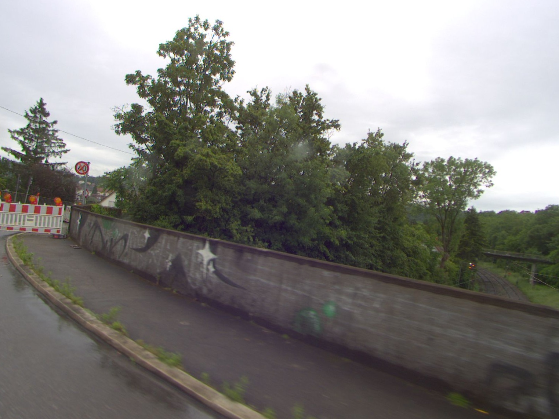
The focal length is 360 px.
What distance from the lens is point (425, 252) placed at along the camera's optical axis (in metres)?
46.4

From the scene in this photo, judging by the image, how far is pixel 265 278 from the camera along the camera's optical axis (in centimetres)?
497

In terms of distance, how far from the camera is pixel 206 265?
5.84m

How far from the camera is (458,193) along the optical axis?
166 feet

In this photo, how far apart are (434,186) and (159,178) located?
129 feet

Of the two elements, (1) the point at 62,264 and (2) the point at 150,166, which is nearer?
(1) the point at 62,264

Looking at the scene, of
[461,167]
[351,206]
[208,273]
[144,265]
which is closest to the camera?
[208,273]

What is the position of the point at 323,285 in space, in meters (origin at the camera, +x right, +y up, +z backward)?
(0.53, -0.89, -4.43)

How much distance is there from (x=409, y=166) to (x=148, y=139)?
25996mm

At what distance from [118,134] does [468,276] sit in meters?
61.6

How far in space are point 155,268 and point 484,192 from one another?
61.1m

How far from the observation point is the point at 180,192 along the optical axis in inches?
748

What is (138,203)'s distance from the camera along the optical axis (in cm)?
2085

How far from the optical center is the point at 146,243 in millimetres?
7203

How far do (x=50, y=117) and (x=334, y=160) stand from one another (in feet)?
123

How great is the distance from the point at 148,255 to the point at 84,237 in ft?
13.8

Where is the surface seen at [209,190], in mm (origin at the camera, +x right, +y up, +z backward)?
(-3732, 988, -19136)

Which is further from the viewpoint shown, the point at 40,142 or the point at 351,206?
the point at 40,142

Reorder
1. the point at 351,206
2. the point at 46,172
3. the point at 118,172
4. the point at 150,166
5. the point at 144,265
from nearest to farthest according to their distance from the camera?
1. the point at 144,265
2. the point at 118,172
3. the point at 150,166
4. the point at 351,206
5. the point at 46,172

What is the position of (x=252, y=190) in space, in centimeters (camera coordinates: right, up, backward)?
(-150, 101, -2007)

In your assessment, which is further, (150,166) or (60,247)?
(150,166)

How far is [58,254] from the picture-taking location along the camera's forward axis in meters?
8.80

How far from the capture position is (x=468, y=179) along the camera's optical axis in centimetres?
5599
